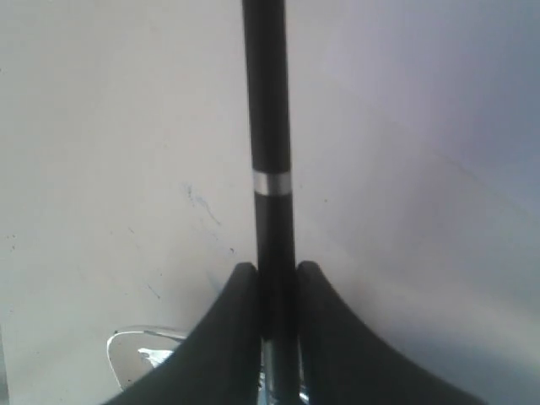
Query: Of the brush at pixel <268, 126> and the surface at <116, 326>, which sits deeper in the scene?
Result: surface at <116, 326>
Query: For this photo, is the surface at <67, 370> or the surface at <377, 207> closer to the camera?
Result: surface at <377, 207>
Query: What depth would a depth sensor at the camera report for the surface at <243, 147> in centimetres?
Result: 16.3
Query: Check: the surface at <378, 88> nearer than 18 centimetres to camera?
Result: yes
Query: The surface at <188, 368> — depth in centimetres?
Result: 7.0
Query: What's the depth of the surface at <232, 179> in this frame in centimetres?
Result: 17.2
